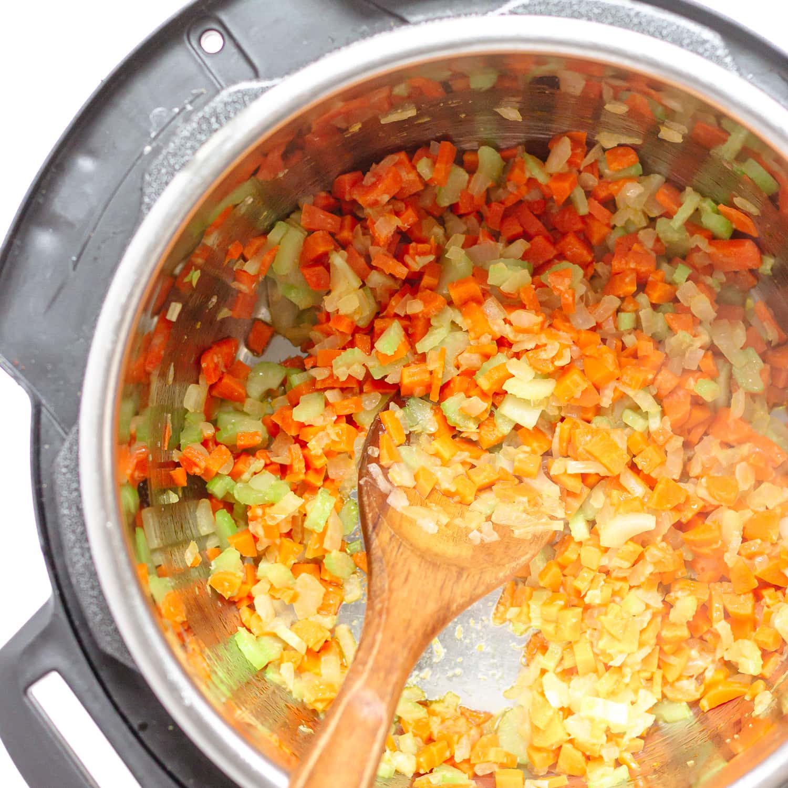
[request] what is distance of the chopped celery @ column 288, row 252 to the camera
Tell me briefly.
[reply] I'd say 34.7 cm.
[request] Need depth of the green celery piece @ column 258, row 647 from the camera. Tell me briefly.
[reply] Somewhere near 33.9 cm.
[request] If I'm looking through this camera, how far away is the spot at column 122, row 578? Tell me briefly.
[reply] Depth: 28.4 cm.
